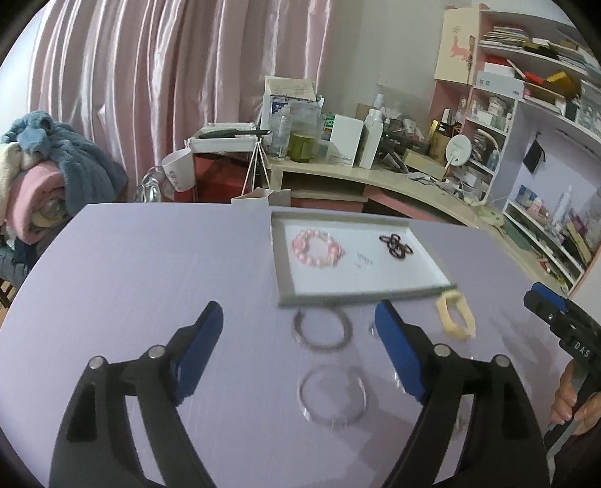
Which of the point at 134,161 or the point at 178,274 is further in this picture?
the point at 134,161

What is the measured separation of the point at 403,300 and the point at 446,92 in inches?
54.62

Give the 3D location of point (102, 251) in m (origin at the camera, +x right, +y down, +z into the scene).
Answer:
(-0.338, 0.012, 0.292)

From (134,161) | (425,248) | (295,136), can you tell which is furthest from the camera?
(134,161)

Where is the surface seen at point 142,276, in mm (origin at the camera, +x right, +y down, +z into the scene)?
(-225, 47, 275)

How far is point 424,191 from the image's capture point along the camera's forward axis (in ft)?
2.718

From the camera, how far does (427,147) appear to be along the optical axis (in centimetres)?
108.4

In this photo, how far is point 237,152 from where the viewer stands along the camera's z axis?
81.4 cm

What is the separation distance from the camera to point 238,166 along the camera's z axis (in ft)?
2.756

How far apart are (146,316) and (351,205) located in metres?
0.799

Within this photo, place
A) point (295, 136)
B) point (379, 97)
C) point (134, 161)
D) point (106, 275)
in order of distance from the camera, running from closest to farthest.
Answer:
point (106, 275) < point (295, 136) < point (134, 161) < point (379, 97)

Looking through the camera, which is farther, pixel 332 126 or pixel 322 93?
pixel 322 93

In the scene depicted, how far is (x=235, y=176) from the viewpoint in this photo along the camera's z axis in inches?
30.21

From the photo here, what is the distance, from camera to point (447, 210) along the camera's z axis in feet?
2.392

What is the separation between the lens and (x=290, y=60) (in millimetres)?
834

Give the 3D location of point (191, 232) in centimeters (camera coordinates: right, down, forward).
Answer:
(-18.8, -2.0, 37.3)

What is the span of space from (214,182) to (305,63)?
2.319ft

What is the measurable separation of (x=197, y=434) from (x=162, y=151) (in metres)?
1.075

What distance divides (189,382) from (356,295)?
24.5 centimetres

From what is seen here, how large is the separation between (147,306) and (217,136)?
600 mm

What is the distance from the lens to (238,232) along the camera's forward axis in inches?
15.47

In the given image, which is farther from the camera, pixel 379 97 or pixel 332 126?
pixel 379 97

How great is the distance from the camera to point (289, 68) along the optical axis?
858 millimetres
